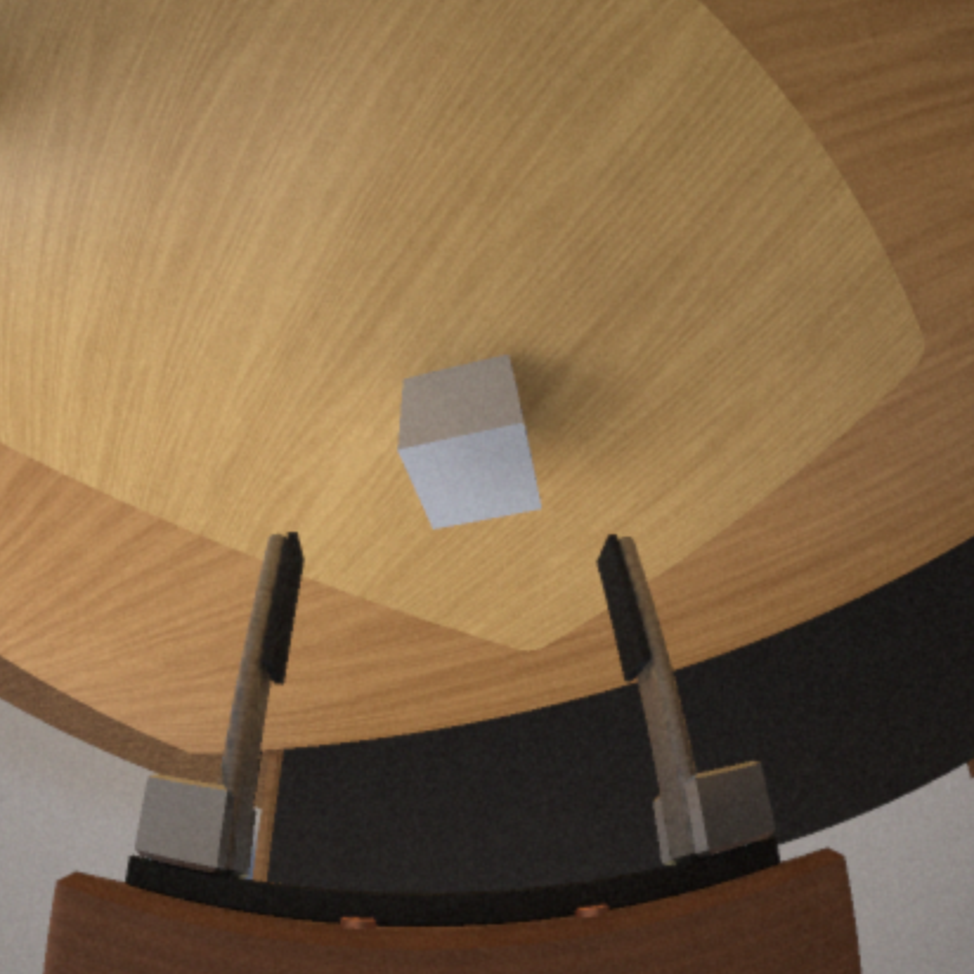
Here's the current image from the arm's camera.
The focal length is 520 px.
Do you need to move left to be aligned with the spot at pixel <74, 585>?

Yes.

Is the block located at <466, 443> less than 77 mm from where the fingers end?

Yes.

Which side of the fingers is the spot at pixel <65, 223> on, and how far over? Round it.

Left by 13 cm.

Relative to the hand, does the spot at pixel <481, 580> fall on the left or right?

Right.

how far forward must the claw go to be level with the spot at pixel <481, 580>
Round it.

9 cm.

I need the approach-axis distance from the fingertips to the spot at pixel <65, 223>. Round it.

9 cm.

